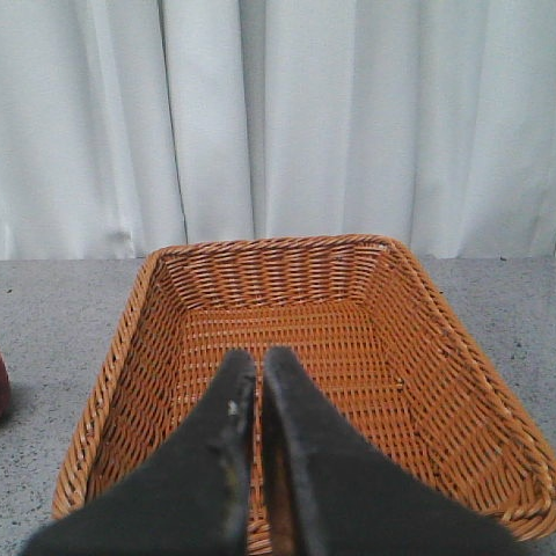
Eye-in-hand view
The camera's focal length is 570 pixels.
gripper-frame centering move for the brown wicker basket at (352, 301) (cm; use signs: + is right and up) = 9.9, -15.9
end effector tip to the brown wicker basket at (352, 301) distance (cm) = 43.5
